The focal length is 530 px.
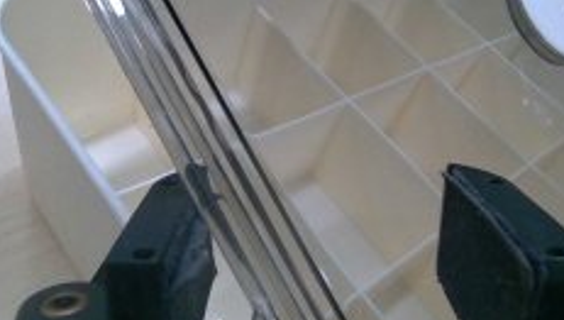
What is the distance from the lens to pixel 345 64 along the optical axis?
0.283m

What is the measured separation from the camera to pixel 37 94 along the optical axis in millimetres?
137

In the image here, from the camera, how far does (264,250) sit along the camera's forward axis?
3.07 inches

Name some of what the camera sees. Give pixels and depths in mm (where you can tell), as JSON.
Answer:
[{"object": "cream box", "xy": [50, 147], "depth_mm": 148}, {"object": "clear lid", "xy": [443, 89]}]

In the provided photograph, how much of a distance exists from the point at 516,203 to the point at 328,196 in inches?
6.07

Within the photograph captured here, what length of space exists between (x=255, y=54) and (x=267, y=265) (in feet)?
0.587

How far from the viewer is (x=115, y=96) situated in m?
0.215

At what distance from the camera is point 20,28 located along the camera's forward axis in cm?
16.0

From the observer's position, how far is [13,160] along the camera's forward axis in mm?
206

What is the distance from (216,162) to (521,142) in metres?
0.246

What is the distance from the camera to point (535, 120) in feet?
0.907

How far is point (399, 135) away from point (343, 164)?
5.5 cm

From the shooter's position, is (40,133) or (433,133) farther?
(433,133)

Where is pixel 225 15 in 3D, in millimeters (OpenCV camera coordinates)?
(-24, -62, 228)

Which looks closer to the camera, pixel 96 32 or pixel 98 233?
pixel 98 233

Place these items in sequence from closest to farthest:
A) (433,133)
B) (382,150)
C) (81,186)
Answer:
(81,186) → (382,150) → (433,133)

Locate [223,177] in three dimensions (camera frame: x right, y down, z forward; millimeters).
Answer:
(-9, 3, 80)

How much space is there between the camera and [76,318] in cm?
6.3
